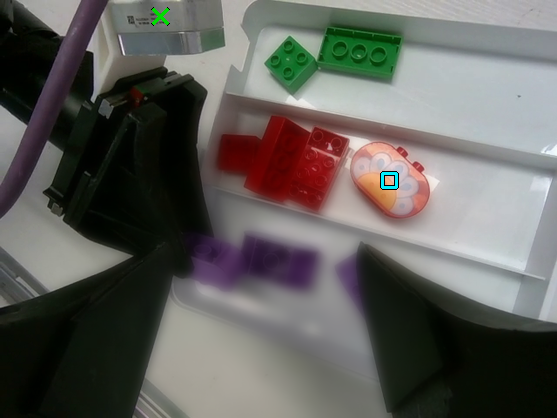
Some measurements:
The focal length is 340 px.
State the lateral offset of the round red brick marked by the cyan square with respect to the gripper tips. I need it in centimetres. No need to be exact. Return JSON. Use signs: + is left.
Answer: {"left_cm": -9}
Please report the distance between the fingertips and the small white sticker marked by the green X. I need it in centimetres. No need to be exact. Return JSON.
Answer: {"result_cm": 11}
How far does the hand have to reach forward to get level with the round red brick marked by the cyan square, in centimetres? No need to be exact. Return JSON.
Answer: {"result_cm": 9}
